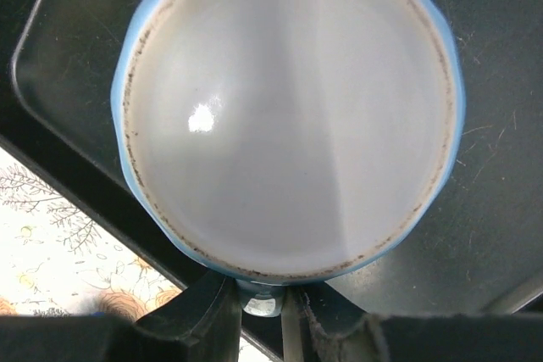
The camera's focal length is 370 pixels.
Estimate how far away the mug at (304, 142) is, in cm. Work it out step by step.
True size ≈ 7.4 cm
Edge pixels: (119, 142), (458, 142)
Apparent size = 458 − 119 = 339 px
Distance from the camera = focal length × true size / apparent size = 370 × 7.4 / 339 = 8.1 cm
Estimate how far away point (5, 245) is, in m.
0.259
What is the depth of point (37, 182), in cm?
23.6
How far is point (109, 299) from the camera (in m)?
0.259
